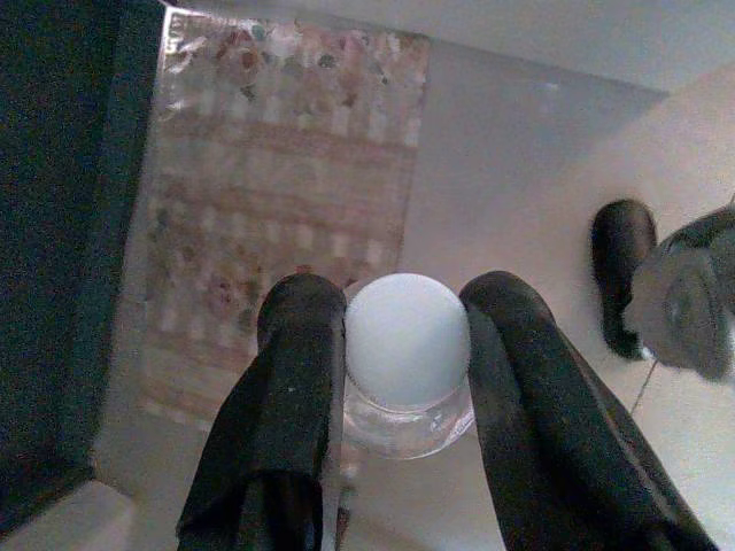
Quick one: depth of pixel (281,80)? Reply in plain English.
Answer: The camera is 25.3 inches from pixel (281,80).
Give an estimate of the distance between pixel (110,254) and pixel (285,338). Reply in plain English.
Answer: It's about 29.1 inches.
Which is nearest the camera out of pixel (384,239) and pixel (216,442)? Reply in plain English.
Answer: Pixel (216,442) is in front.
What is the depth value of pixel (573,162)? Reply in plain English.
Answer: Pixel (573,162) sits about 22.8 inches away.
